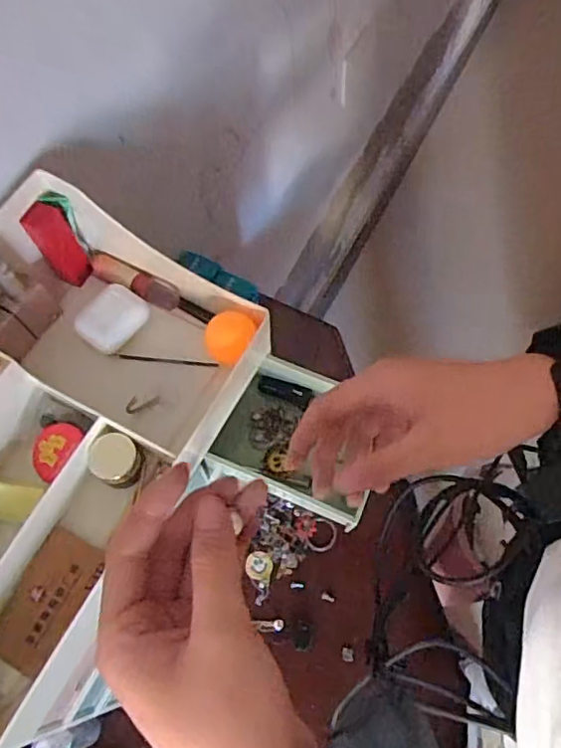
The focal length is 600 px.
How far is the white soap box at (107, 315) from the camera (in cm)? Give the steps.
Opposite edges: (135, 294), (88, 344)
Real span: about 5.3 cm
Span in the image = sqrt((135 - 88)^2 + (344 - 294)^2) = 69 px
Depth = focal length * real span / span in the image = 600 * 5.3 / 69 = 46.1 cm
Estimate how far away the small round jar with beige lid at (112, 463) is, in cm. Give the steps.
Opposite edges: (87, 460), (144, 460)
Real span: about 3.9 cm
Span in the image = 144 - 87 = 57 px
Depth = focal length * real span / span in the image = 600 * 3.9 / 57 = 41.1 cm
